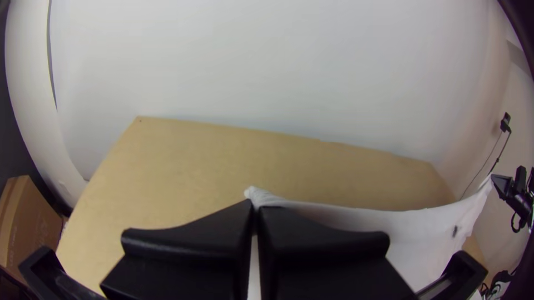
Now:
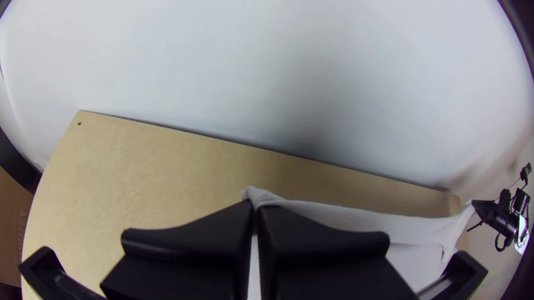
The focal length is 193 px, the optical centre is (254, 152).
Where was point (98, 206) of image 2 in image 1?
[161, 151]
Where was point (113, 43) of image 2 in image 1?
[171, 78]
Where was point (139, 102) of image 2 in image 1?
[181, 110]
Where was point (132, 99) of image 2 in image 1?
[177, 109]
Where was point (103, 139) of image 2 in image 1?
[160, 128]
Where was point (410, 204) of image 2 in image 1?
[360, 159]
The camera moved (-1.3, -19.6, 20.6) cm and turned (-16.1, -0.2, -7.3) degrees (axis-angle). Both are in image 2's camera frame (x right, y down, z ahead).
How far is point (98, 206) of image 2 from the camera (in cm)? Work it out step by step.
Match in image 1: (161, 151)
Lens distortion: too large to triangulate
Estimated depth ≈ 15.9 cm
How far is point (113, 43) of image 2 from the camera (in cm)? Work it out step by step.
Match in image 1: (171, 78)
Lens distortion: too large to triangulate
Estimated depth ≈ 14.7 cm
